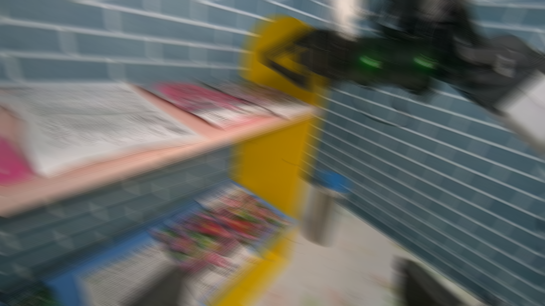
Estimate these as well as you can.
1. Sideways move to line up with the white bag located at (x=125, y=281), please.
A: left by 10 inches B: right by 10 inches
A
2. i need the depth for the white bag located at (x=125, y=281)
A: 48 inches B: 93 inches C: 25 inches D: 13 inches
D
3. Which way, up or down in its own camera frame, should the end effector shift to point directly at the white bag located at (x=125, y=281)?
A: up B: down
B
